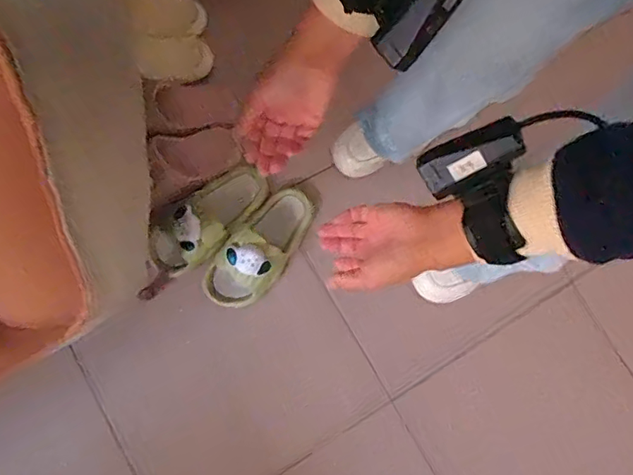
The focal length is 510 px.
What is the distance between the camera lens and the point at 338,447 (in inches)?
33.88

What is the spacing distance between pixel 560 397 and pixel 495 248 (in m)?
0.602

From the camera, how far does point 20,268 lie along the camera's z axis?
0.447 metres

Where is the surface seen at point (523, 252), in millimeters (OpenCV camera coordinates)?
(142, 10, 348)

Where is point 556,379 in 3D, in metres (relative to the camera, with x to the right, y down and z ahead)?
(0.398, 0.235, 0.837)

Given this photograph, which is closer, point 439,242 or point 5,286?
point 439,242

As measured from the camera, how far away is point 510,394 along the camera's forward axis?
0.848m

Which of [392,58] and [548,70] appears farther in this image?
[548,70]

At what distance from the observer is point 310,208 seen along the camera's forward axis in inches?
35.48

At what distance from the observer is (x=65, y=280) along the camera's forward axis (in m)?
0.474

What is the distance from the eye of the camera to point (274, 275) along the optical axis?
0.853 m

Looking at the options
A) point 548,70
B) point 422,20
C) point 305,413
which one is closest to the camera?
point 422,20

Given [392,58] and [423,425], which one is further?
[423,425]

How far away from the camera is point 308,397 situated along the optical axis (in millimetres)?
925

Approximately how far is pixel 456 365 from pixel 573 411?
190 mm

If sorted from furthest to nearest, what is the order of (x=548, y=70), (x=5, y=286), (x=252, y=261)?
(x=252, y=261) → (x=548, y=70) → (x=5, y=286)

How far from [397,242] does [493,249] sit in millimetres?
85

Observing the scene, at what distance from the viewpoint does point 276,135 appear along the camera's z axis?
50.8 cm

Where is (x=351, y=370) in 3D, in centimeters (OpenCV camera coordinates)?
(6.5, 24.7, 93.7)

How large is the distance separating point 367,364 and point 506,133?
67.2cm

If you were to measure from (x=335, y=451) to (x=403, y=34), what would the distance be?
2.327ft

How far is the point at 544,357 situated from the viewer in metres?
0.854

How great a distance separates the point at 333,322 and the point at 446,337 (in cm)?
22.0
